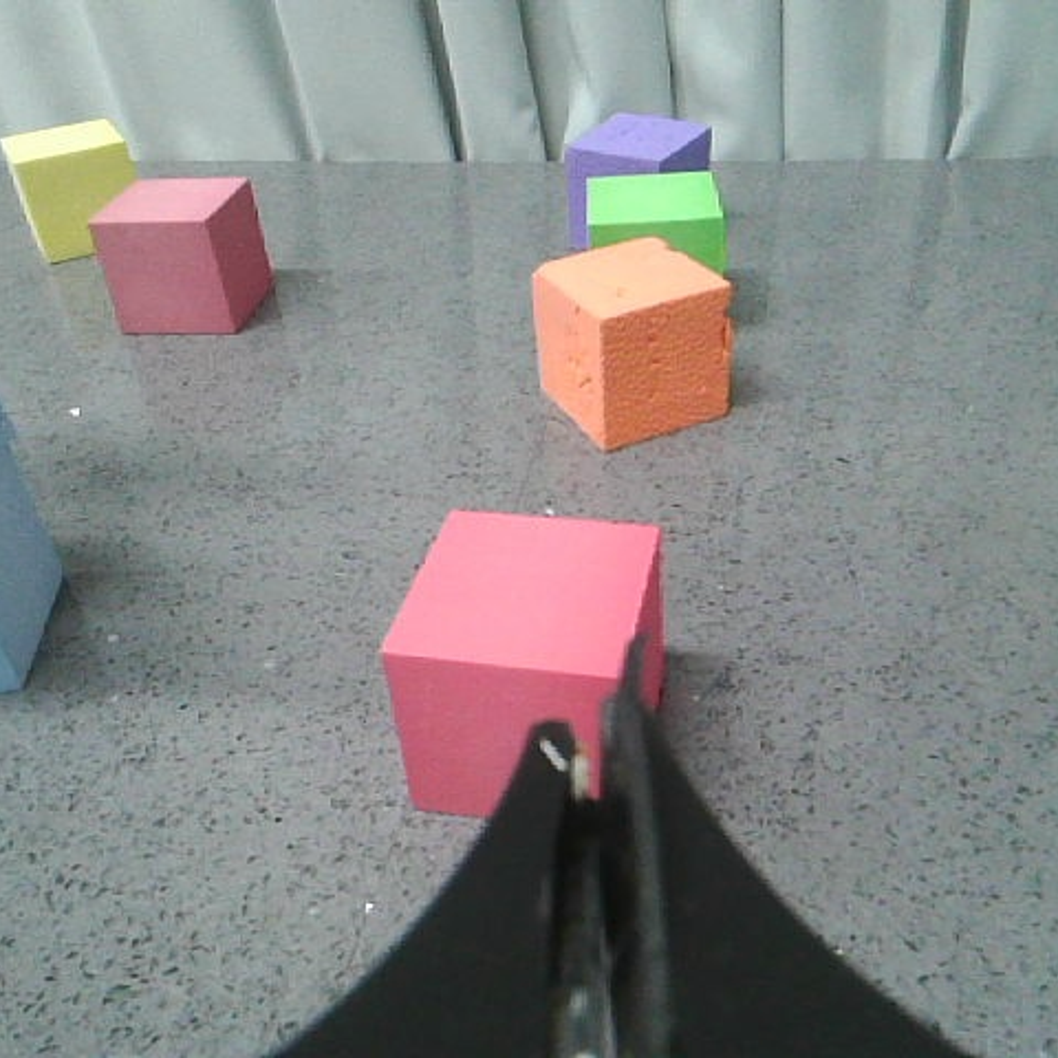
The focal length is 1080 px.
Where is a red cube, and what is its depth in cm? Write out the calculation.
Pixel: (181, 254)
Edge pixels: (101, 258), (266, 253)
Size in pixels = √((266 - 101)² + (258 - 253)²) = 165 px
True size ≈ 8.1 cm
Depth = focal length × true size / size in pixels = 1080 × 8.1 / 165 = 53.0 cm
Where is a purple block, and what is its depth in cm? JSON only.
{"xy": [629, 144], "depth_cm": 58.0}
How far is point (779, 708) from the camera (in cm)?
32.5
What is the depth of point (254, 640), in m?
0.363
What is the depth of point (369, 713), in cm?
33.3
